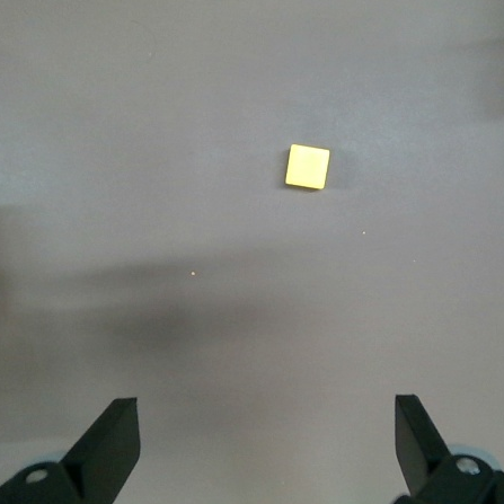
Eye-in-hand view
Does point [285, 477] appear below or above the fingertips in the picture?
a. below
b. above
a. below
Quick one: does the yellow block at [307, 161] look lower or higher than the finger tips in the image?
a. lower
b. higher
b. higher
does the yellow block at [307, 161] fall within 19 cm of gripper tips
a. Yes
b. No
b. No
